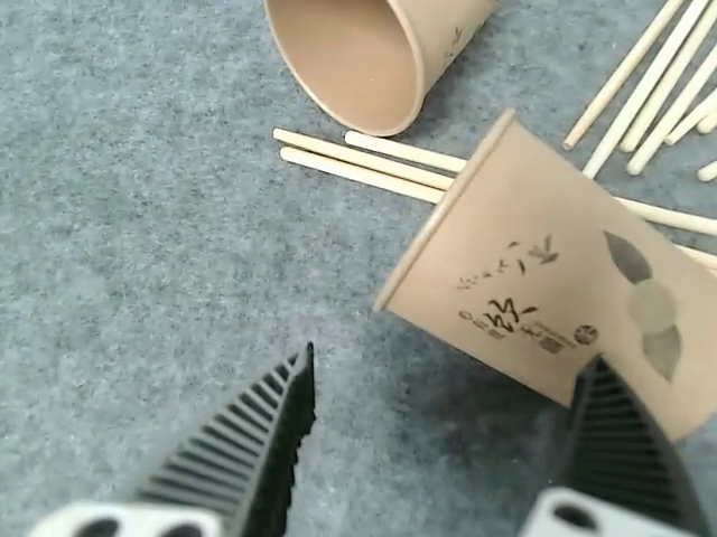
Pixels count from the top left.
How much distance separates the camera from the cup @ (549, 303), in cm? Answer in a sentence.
The cup @ (549, 303) sits 11.6 centimeters from the camera.
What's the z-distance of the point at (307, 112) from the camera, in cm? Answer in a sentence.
From where the picture was taken, the point at (307, 112) is about 20.4 centimeters away.
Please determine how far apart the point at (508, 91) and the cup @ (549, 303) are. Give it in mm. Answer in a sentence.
The real-world distance between the point at (508, 91) and the cup @ (549, 303) is approximately 118 millimeters.
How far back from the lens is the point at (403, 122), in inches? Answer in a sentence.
The point at (403, 122) appears at a camera distance of 7.0 inches.
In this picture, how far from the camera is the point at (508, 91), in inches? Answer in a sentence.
The depth of the point at (508, 91) is 8.0 inches.
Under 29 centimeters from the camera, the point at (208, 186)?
Yes
